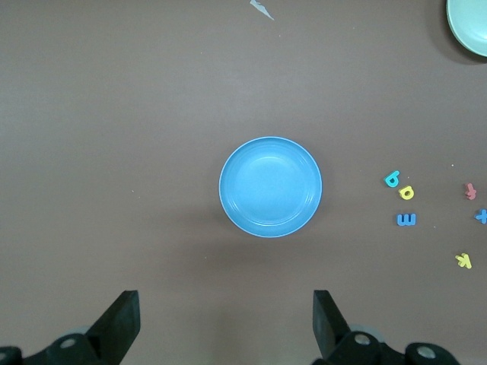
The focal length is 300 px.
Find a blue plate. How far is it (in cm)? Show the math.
Location: (269, 178)
Endpoints: (219, 187), (321, 187)
Size in the image = 321 - 219 = 102 px
Real size ≈ 19.6 cm
Depth = focal length · real size / size in the image = 300 · 19.6 / 102 = 57.6 cm
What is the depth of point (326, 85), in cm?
56.0
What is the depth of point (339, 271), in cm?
61.5
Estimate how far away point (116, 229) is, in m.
0.614
